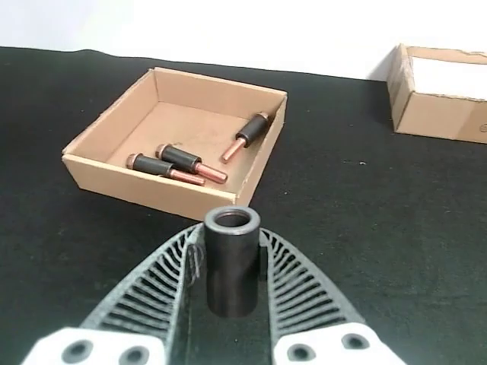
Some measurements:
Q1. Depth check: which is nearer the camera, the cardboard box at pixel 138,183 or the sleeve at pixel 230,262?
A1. The nearer one is the sleeve.

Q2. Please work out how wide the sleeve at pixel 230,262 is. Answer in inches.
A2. I'd say 0.7 inches.

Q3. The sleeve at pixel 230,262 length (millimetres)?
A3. around 40 millimetres

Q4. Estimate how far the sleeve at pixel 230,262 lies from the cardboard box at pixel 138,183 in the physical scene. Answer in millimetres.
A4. About 189 millimetres, straight-line.

